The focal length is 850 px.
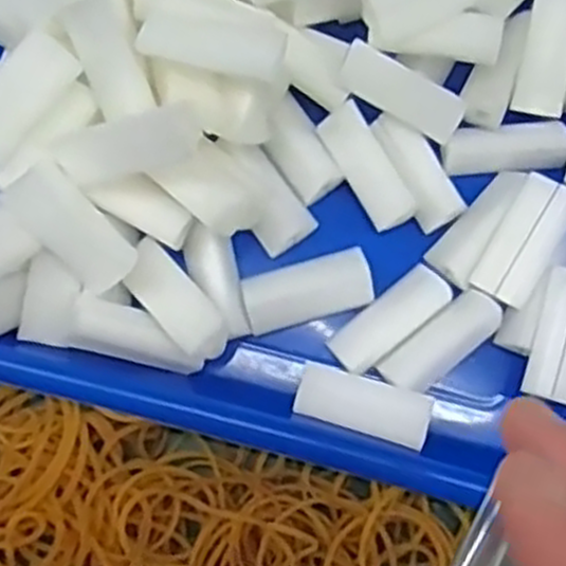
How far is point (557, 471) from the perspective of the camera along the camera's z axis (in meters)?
0.153

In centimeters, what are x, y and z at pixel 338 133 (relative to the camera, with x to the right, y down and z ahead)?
(2.0, -5.4, 30.5)

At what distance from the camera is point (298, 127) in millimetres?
302

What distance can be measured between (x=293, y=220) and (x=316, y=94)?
0.046 meters

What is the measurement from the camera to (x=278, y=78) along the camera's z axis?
0.293 meters

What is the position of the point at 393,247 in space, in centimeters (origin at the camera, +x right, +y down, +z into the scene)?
(4.0, -1.3, 30.5)

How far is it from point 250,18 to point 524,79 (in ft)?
0.329

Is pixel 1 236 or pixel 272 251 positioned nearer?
pixel 1 236

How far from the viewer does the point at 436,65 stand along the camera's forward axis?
0.317 meters

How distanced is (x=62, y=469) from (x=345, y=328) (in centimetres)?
10.6

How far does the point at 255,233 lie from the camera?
0.992 ft

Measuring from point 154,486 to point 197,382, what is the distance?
0.037 m

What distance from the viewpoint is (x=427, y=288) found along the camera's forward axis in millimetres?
298

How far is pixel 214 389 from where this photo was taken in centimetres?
29.2

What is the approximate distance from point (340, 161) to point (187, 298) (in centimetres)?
7.5

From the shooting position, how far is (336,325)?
300 millimetres

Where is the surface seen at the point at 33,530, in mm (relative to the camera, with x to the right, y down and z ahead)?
(-82, 82, 284)

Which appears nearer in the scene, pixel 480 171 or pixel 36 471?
pixel 36 471

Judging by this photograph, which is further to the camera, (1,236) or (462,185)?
(462,185)

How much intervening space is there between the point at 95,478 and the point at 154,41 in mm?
145

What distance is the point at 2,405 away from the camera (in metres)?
0.306
